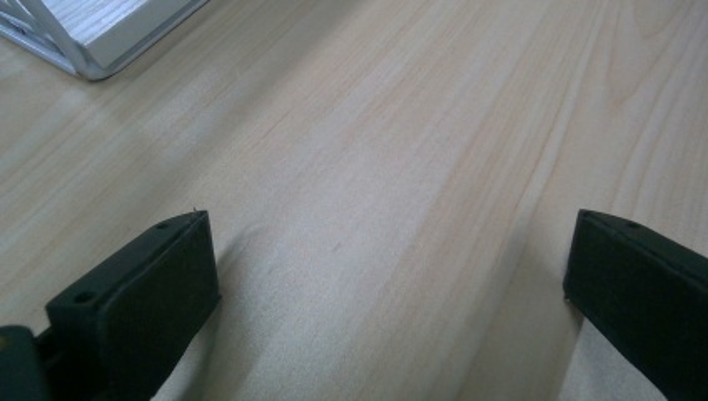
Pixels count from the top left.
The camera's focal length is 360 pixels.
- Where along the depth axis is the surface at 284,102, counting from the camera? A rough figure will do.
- 17 cm
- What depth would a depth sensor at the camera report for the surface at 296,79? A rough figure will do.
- 17 cm
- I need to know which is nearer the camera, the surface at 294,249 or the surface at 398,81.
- The surface at 294,249
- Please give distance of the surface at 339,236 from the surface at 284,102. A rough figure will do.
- 7 cm
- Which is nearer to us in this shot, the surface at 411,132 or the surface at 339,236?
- The surface at 339,236
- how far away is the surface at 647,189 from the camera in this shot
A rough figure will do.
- 14 cm
